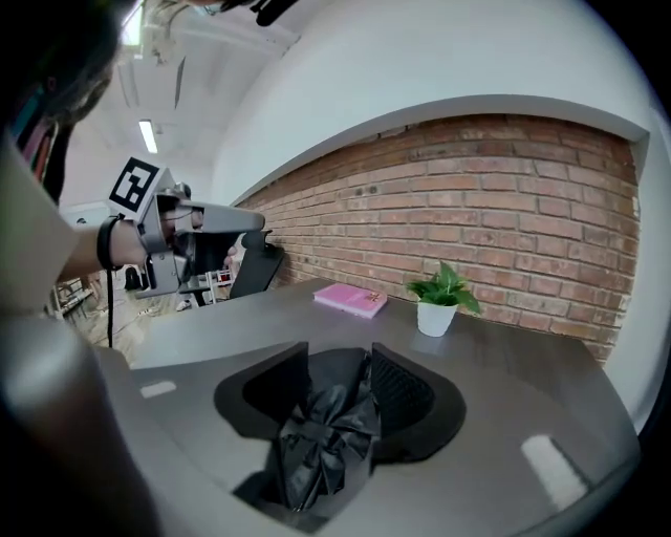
> Is pixel x=245, y=346 nearer than 170 mm to the camera or not? True or false?
false
> please estimate depth for pixel x=251, y=158
(in millimetres)
about 1135 mm
> Is pixel x=299, y=174 nearer the camera than pixel x=341, y=152 is? True or false?
false
> What's the depth of pixel x=274, y=183 in this frame? (in millimetres)
about 1142 mm
> How far is pixel x=274, y=183 located from pixel x=467, y=379? (in millimetres)
about 1492 mm
> As seen in the photo, which lies farther from the camera: pixel x=371, y=337 or pixel x=467, y=379?
pixel x=371, y=337
> If you stretched a string from pixel x=251, y=158 straight to pixel x=245, y=346, how long would it be? (in millimetres)
about 1503 mm
